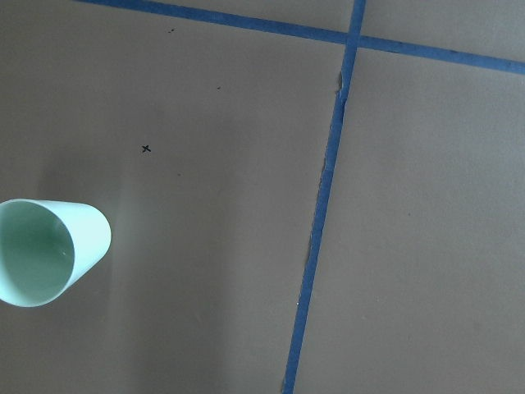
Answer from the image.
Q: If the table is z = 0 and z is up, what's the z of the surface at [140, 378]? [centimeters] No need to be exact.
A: Its height is 0 centimeters.
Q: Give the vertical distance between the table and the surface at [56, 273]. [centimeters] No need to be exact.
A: Its height is 3 centimeters.
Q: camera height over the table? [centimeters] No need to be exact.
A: It's 34 centimeters up.
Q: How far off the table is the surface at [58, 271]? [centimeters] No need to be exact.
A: Its height is 3 centimeters.
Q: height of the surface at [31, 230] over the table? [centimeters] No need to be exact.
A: It's 3 centimeters up.
